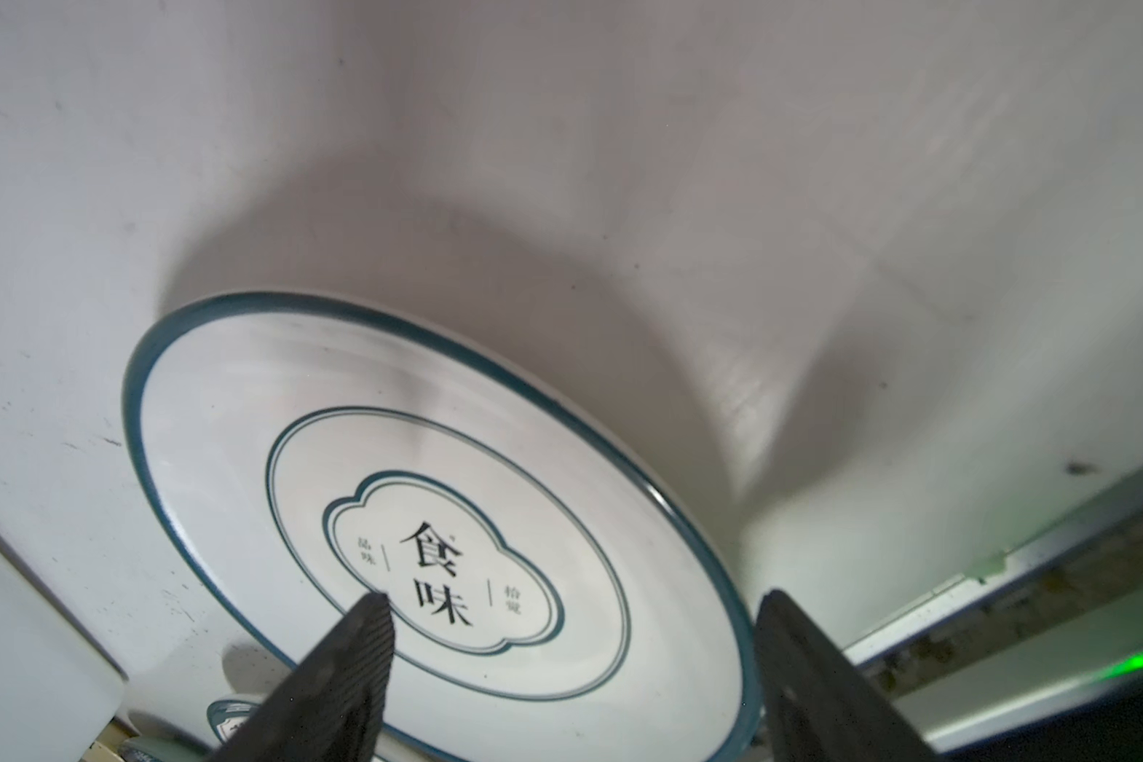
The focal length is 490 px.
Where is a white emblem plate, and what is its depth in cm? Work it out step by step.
Pixel: (407, 436)
Edges: (138, 347), (749, 742)
Apparent size = √((749 - 138)² + (742 - 347)²) = 728 px
True size ≈ 17.1 cm
Distance from the camera = focal length · true size / apparent size = 490 · 17.1 / 728 = 11.5 cm
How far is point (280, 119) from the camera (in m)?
0.09
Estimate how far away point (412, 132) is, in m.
0.09
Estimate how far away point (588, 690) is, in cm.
15.5
